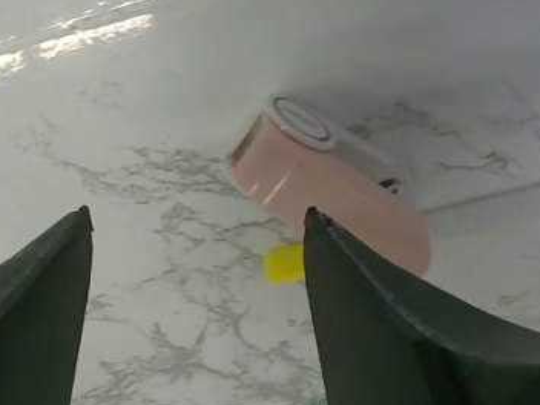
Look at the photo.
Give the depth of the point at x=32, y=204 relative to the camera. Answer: Somewhere near 21.8 centimeters.
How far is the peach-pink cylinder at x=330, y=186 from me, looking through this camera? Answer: I'd say 18.4 centimeters.
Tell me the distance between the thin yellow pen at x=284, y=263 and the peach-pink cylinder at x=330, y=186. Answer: About 5.1 centimeters.
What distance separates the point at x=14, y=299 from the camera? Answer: 8.9 centimeters, roughly.
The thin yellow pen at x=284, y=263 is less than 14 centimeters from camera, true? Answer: no
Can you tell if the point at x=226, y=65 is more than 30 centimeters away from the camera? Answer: no
